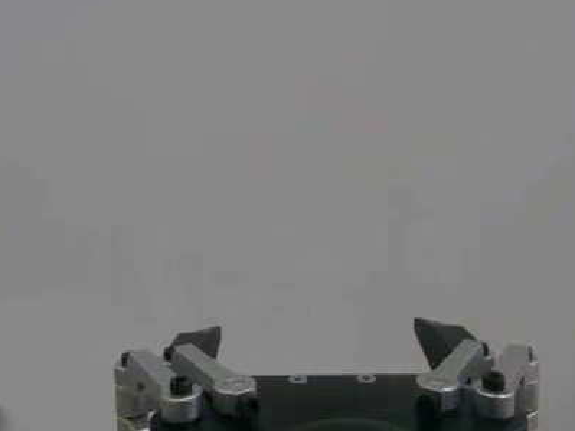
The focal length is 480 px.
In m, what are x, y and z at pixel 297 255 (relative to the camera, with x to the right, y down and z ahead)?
(0.012, 0.045, 0.524)

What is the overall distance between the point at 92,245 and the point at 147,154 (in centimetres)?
11.2

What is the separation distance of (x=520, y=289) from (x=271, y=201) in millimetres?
317

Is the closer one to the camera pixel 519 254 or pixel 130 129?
pixel 130 129

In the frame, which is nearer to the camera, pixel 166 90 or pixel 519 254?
pixel 166 90

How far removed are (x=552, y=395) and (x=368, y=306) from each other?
9.90 inches

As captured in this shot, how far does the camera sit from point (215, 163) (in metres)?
0.509

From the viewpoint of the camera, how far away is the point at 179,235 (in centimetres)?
51.1

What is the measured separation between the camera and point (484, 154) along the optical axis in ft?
1.770

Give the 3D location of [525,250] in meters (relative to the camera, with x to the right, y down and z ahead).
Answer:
(0.284, 0.041, 0.557)

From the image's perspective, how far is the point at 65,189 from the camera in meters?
0.496

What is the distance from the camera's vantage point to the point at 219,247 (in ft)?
1.692

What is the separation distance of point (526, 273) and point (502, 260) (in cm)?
3.6

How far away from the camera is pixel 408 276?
54.0cm

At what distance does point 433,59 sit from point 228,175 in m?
0.259

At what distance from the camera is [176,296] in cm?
51.5

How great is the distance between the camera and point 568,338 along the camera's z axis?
55.7 cm

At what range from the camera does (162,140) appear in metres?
0.501

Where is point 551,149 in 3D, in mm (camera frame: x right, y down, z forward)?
(311, -78, 550)

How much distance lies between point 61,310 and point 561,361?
1.892ft
